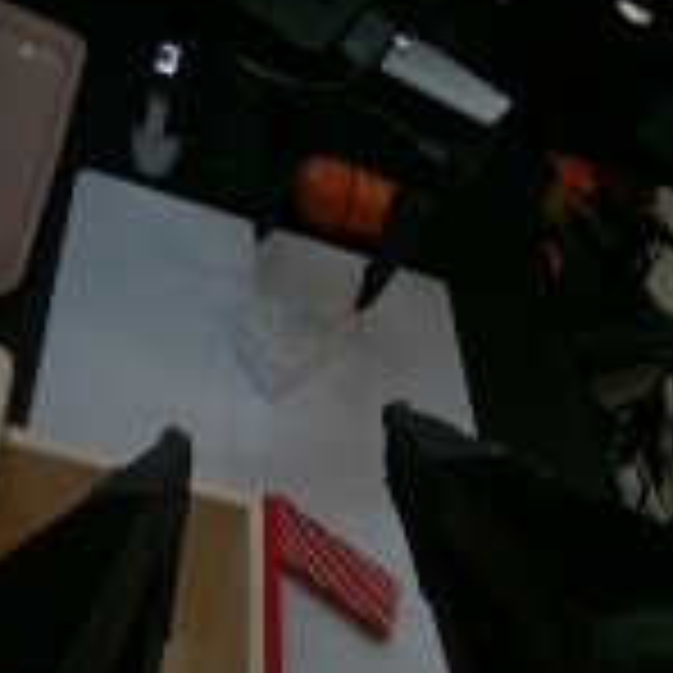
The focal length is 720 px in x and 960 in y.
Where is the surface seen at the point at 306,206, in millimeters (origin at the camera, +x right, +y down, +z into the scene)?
(-22, -69, 507)

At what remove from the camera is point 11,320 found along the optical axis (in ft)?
1.230

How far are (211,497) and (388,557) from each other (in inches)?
6.31

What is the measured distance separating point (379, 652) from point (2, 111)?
0.349 meters

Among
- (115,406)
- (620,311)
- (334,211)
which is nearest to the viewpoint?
(115,406)

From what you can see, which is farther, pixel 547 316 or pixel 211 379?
pixel 547 316

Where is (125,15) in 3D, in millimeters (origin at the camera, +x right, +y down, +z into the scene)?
(-172, -195, 565)

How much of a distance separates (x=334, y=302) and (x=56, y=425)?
7.09 inches

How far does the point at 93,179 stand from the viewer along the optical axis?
1.485 ft

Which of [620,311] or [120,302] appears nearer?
[120,302]

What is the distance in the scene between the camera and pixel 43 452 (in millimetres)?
239

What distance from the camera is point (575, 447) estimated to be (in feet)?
1.680

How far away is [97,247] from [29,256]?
42 millimetres

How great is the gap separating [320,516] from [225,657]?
134mm

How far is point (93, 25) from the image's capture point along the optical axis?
0.543 metres

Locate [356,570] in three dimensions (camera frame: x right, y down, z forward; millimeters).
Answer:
(10, 91, 370)

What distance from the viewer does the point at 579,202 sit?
1022 mm

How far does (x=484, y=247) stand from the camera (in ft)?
1.958

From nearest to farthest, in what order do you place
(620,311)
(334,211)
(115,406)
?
(115,406) → (334,211) → (620,311)

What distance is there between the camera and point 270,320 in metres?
0.421

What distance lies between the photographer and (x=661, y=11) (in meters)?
0.793

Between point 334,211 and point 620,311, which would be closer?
point 334,211

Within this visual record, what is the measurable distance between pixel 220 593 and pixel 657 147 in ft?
2.208
